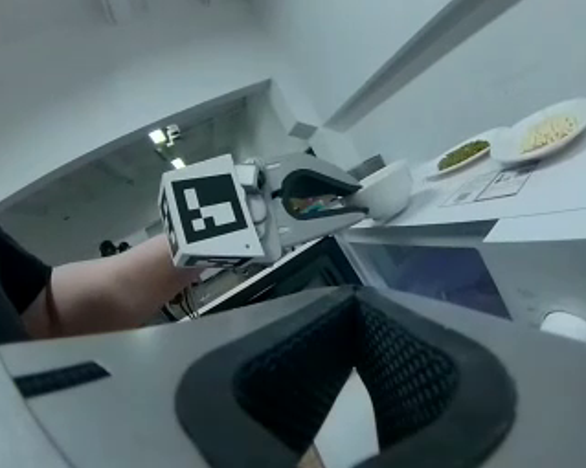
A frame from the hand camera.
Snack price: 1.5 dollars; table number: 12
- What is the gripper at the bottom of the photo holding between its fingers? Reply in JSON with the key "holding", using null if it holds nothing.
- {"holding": null}
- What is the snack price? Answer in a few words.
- 1.5 dollars
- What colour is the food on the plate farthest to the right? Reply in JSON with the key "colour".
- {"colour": "pale yellow"}
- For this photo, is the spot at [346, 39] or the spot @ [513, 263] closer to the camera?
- That would be the spot @ [513, 263].
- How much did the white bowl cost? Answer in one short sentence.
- The photo doesn't show what the bowl cost, so I can't tell.
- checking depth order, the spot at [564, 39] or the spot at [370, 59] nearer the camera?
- I'd say the spot at [564, 39].
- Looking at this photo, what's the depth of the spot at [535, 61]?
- Approximately 71.7 cm.
